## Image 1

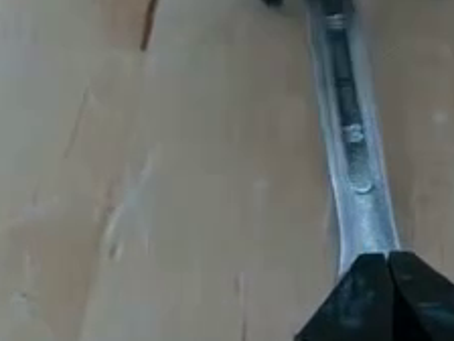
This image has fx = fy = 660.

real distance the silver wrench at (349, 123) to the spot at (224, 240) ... 0.030 m
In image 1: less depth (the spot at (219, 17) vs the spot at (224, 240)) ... the spot at (224, 240)
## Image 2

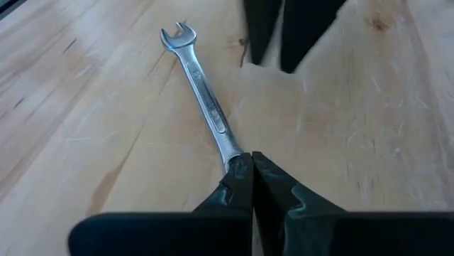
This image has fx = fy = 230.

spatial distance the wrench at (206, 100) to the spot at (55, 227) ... 0.085 m
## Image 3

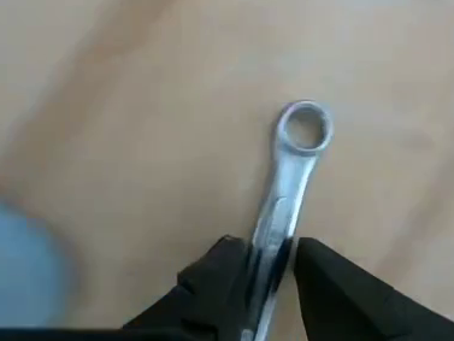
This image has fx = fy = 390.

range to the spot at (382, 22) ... 0.122 m
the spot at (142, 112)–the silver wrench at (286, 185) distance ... 0.046 m
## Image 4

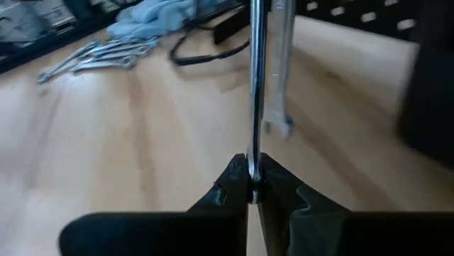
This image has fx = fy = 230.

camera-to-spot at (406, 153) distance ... 0.131 m
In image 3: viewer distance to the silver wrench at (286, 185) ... 0.110 m
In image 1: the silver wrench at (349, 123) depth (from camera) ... 0.112 m
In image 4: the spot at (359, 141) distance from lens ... 0.143 m
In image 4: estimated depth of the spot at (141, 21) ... 0.339 m
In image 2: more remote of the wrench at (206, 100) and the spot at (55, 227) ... the wrench at (206, 100)
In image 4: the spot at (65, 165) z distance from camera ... 0.203 m
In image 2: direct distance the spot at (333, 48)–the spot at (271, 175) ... 0.115 m
